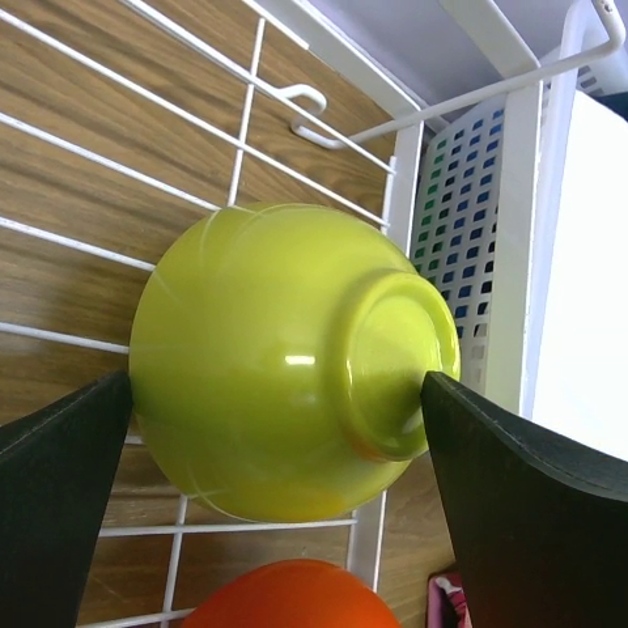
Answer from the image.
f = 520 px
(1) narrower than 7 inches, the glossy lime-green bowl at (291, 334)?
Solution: Yep
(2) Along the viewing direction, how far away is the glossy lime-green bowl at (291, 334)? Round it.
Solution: Roughly 13 centimeters
